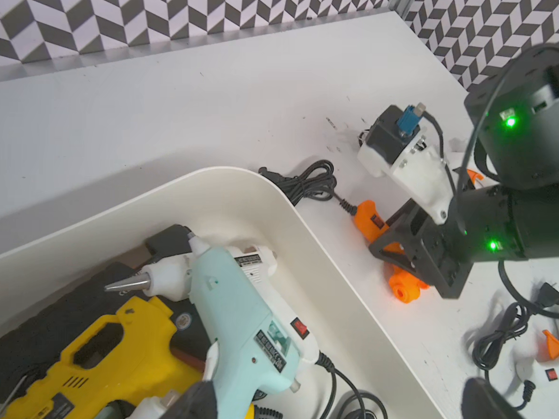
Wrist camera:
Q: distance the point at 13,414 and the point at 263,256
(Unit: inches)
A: 6.4in.
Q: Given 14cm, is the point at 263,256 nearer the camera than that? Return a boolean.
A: False
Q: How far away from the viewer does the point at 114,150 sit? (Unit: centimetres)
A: 32.9cm.
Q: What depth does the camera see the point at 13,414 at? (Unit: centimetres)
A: 18.3cm.
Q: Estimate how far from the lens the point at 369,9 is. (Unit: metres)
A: 0.595m.
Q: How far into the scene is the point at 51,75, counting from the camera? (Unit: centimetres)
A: 35.1cm.
